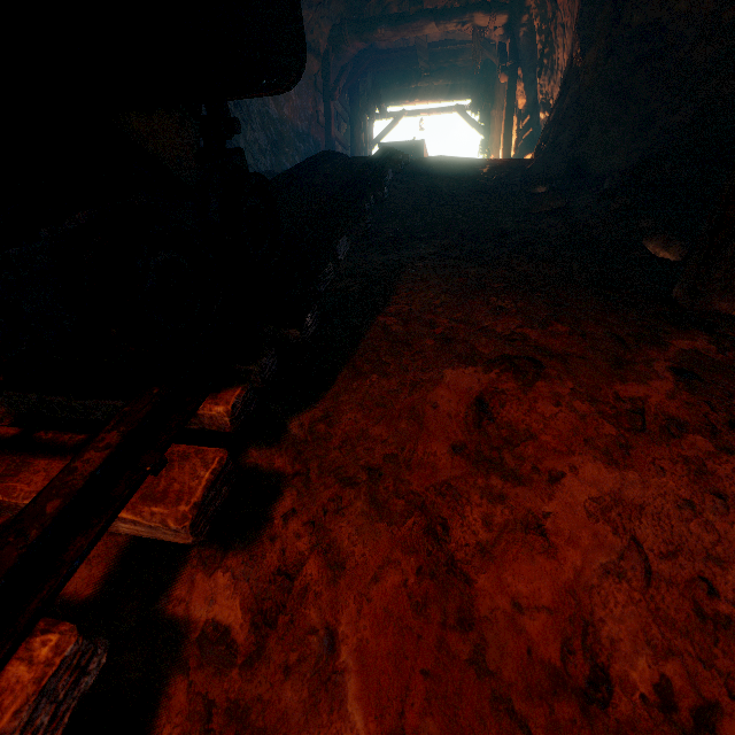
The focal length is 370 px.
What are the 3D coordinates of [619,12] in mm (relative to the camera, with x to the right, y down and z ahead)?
(2402, -3387, 3502)

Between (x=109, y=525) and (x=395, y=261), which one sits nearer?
(x=109, y=525)

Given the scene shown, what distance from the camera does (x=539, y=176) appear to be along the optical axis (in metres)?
4.25

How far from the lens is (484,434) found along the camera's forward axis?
115 centimetres

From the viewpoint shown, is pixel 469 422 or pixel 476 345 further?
pixel 476 345

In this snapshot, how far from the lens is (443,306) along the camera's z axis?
70.2 inches

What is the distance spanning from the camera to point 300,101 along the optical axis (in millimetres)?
8516

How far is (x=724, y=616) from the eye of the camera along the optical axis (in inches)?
30.5

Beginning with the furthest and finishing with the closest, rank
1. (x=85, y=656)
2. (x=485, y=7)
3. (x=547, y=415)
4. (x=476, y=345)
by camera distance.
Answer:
(x=485, y=7)
(x=476, y=345)
(x=547, y=415)
(x=85, y=656)

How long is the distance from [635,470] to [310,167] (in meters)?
3.93

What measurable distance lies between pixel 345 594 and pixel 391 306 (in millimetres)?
1307

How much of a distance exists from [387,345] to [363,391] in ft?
0.92

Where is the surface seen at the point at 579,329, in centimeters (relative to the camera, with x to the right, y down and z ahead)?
(83, -15, 143)

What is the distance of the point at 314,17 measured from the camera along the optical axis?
7781 millimetres

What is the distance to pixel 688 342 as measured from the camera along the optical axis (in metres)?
1.33

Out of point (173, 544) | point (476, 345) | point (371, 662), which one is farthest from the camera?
point (476, 345)

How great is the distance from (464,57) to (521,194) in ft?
29.6

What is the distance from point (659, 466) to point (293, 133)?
31.7 ft

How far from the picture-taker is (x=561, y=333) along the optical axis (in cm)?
144

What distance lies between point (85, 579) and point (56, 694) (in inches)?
15.7

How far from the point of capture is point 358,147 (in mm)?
11312

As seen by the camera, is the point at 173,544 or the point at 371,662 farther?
the point at 173,544

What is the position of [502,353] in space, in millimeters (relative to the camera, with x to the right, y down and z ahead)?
(502, -53, 1368)
